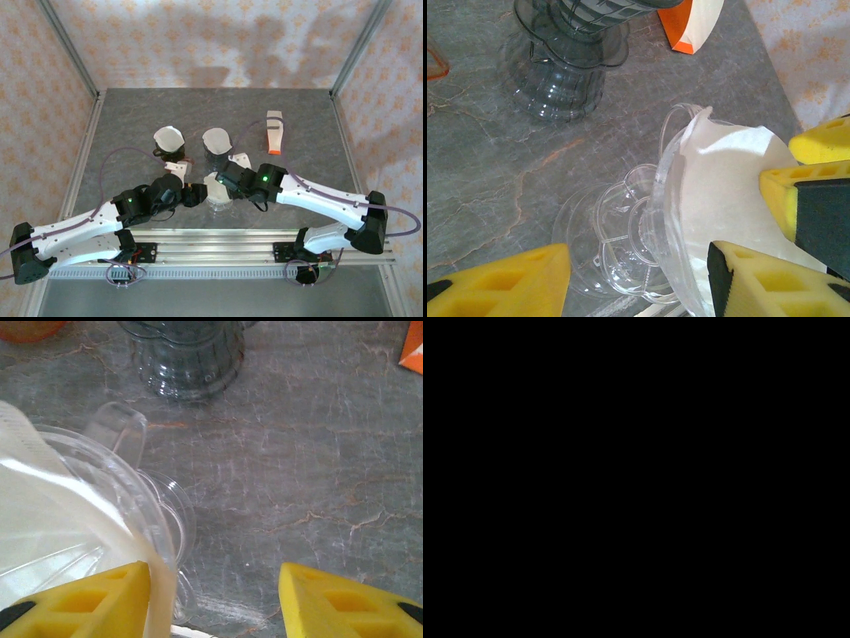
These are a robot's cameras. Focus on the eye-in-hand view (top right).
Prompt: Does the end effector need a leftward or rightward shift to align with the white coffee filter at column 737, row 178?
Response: Easy: right.

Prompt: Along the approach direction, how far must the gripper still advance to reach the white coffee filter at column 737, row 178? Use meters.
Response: 0.058m in the pointing direction.

